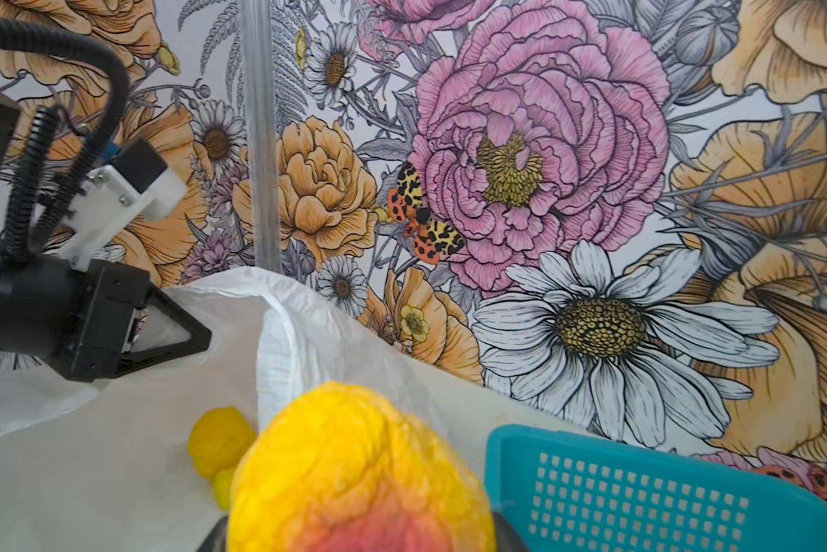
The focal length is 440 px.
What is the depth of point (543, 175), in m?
0.569
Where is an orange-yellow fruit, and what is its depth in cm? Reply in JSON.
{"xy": [363, 535], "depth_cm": 7.2}
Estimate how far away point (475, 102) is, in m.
0.601
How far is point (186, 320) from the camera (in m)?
0.310
